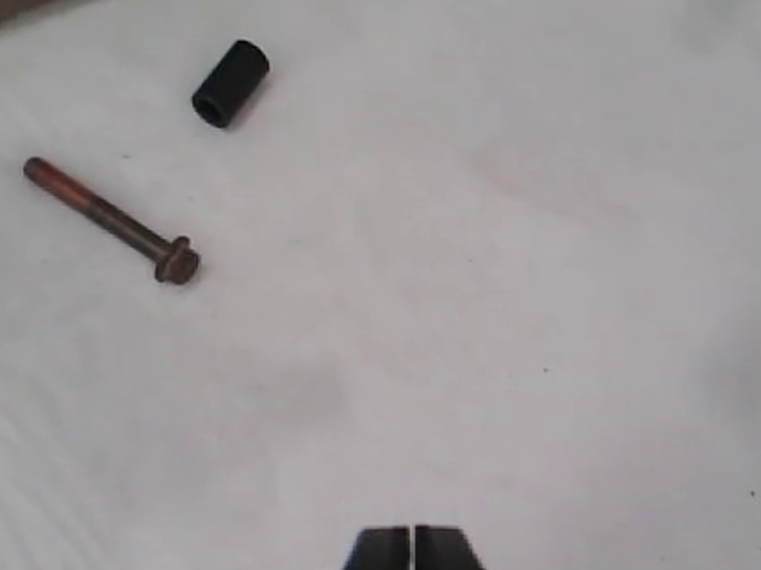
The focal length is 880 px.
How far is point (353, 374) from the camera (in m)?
0.37
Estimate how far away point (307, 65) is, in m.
0.40
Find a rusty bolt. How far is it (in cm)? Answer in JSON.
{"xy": [111, 219], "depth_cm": 34.5}
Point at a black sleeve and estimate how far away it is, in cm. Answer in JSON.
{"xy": [230, 84], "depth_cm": 37.0}
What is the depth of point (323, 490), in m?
0.35
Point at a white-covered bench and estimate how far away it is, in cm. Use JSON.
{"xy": [597, 291], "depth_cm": 40.8}
